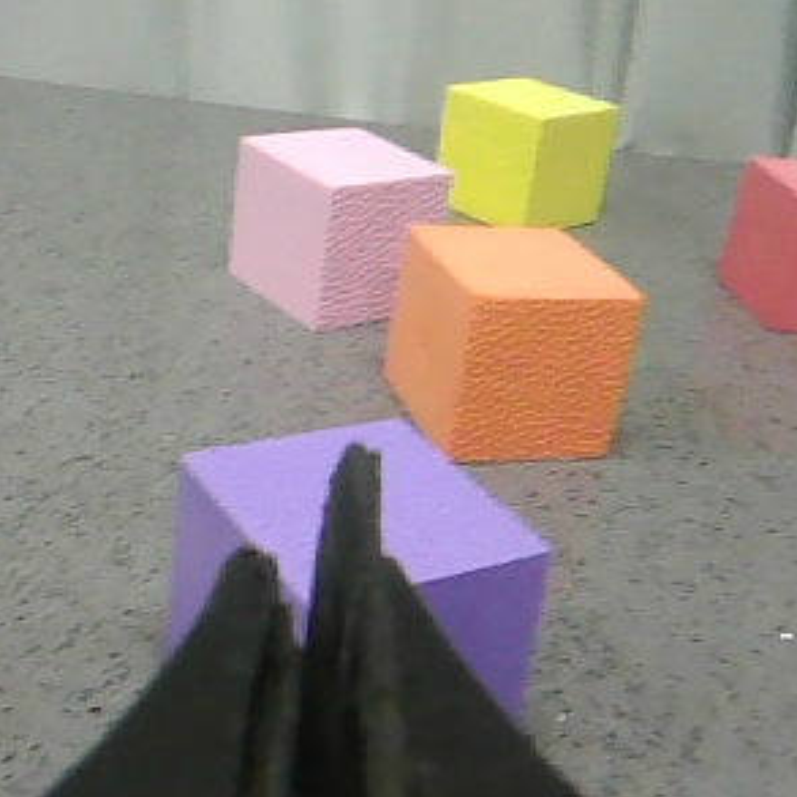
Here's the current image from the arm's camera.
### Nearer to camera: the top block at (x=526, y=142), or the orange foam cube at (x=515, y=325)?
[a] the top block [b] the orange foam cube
[b] the orange foam cube

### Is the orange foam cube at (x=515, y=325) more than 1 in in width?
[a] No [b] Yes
[b] Yes

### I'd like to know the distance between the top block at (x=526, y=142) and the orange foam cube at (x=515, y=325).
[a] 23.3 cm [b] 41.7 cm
[a] 23.3 cm

